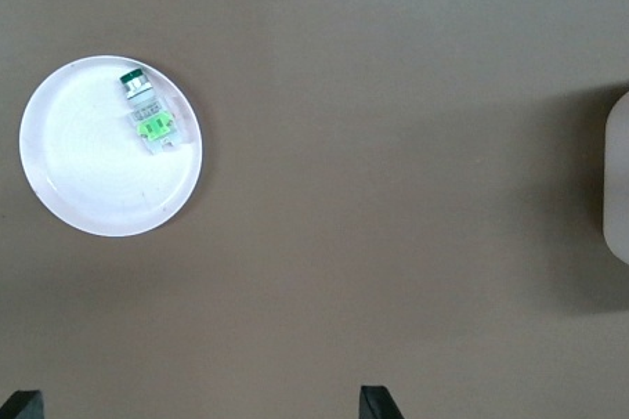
The estimated width of the plate is 0.18 m.
The scene depth at the plate is 0.56 m.
